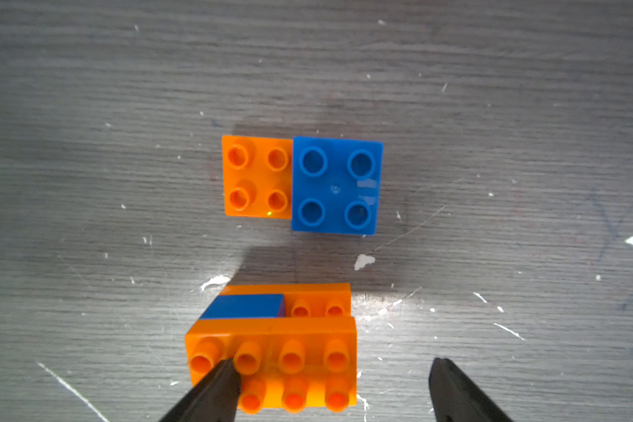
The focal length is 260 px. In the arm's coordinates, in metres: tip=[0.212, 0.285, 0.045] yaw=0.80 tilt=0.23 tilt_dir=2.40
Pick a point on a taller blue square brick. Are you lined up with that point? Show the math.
Taller blue square brick: pixel (338, 184)
Spot straight below the gripper: (343, 370)
Offset right in the picture ≈ -0.002 m
Offset up in the picture ≈ 0.064 m
Picture right, in the arm's axes = (cos(yaw), sin(yaw)) = (cos(0.80), sin(0.80)) = (0.697, 0.717)
Picture up, in the arm's axes = (-sin(yaw), cos(yaw)) = (-0.717, 0.697)
Move = offset right × picture right + offset up × picture up = -0.002 × (0.697, 0.717) + 0.064 × (-0.717, 0.697) = (-0.047, 0.043) m
Target = tip + move = (0.212, 0.285) + (-0.047, 0.043) = (0.165, 0.328) m
Distance to move = √((-0.047)² + 0.043²) = 0.064 m
Lined up (within 0.02 m)? 0.064 ≥ 0.02, so no
